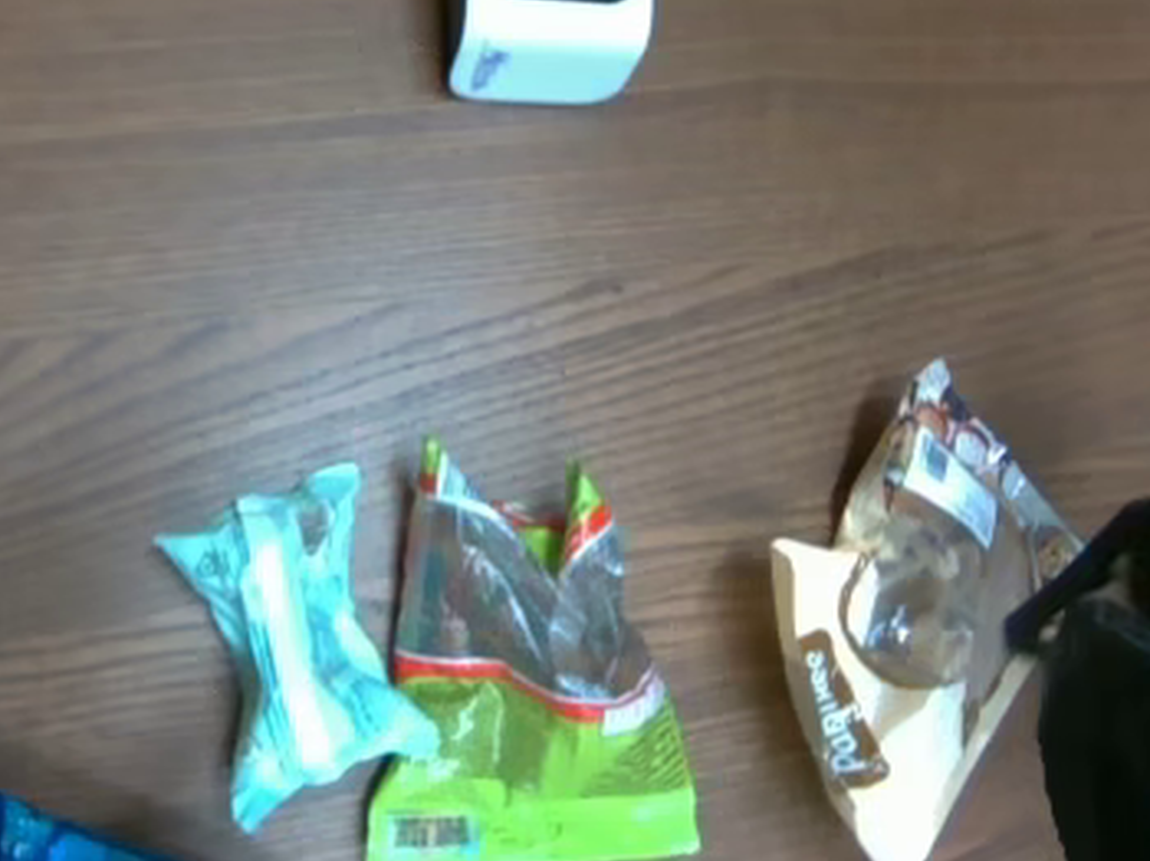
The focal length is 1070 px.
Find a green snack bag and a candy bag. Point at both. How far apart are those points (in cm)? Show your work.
Green snack bag: pixel (550, 783), depth ~ 42.8 cm
Candy bag: pixel (267, 566), depth ~ 40.7 cm
Offset in the image plane ~ 14.4 cm
Depth offset = 42.8 - 40.7 = 2.1 cm
Straight-line distance = sqrt(offset in the image plane**2 + depth offset**2) = sqrt(14.4**2 + 2.1**2) = 14.6 cm
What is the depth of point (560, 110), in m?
0.55
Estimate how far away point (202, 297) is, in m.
0.48
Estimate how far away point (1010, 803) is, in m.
0.50
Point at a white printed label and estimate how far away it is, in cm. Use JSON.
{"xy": [938, 478], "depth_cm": 50.6}
